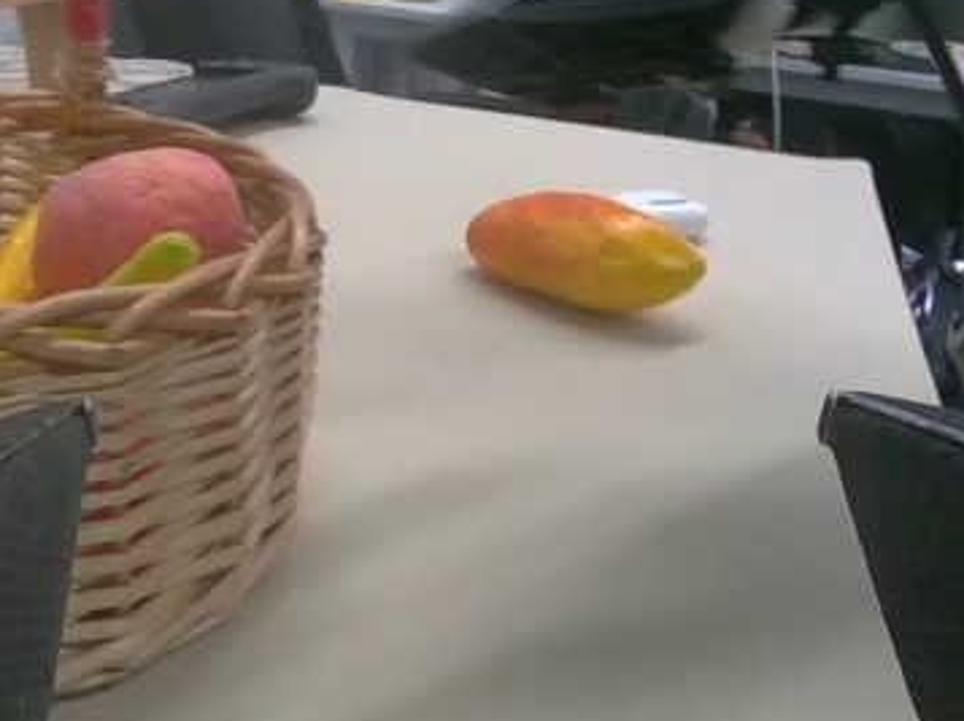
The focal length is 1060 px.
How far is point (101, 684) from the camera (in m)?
0.26
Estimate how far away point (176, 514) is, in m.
0.25
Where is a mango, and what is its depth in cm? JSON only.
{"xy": [584, 249], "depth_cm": 48.5}
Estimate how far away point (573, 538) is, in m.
0.34
